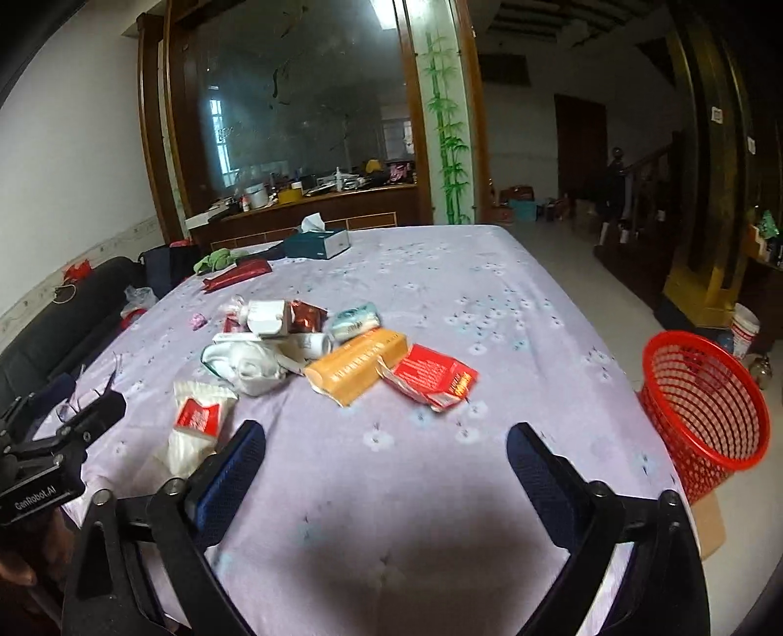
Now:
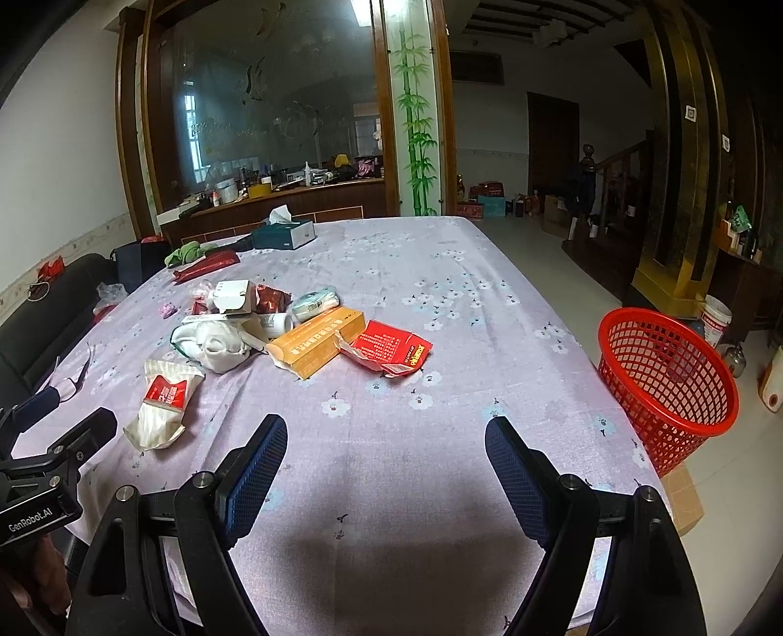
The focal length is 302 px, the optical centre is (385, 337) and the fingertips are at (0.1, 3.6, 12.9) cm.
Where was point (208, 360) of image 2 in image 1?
[242, 384]
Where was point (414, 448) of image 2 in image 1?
[461, 486]
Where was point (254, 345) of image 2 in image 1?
[290, 367]
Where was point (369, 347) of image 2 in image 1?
[412, 373]
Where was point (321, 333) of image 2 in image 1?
[362, 358]
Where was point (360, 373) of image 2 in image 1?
[402, 401]
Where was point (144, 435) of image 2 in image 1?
[174, 462]
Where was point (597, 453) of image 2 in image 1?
[637, 489]
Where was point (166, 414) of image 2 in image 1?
[198, 442]
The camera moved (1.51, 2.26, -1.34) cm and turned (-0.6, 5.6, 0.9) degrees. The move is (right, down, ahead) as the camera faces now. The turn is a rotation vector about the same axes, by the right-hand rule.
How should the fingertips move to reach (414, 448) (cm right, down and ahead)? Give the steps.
Same point in image 1: (461, 486)
Lens distortion: too large to triangulate
Depth ≈ 21.2 cm
Right of the camera ≈ 2.2 cm
Down from the camera ≈ 8.2 cm
Offset = (right, down, depth) − fingertips = (2.2, 8.2, 21.2) − (0.1, 3.6, 12.9) = (2.1, 4.6, 8.3) cm
If I closed now, would that point be between the fingertips? no
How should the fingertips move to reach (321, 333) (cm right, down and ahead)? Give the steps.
Same point in image 1: (362, 358)
Lens distortion: small
With the camera's turn undone = (362, 358) rotated by (0.6, -5.6, -0.9) degrees = (332, 356)
Parallax in y = 356 − 333 = 23 px
Pixels from centre = 356 − 337 = 19 px
Depth = (focal length × move down − pixels from centre × move ahead) / parallax = (302 × 2.26 − 19 × (-1.34)) / 23 = (682.52 − (-25.46)) / 23 = 707.98 / 23 = 30.8 cm
Right of the camera = (x − centre x) × depth / focal length = (321 − 385) × 30.8 / 302 = -6.5 cm
Down from the camera = (y − centre y) × depth / focal length = (333 − 337) × 30.8 / 302 = -0.4 cm
Offset = (right, down, depth) − fingertips = (-6.5, -0.4, 30.8) − (0.1, 3.6, 12.9) = (-6.6, -4.0, 17.9) cm
If I closed now, would that point be between the fingertips? no
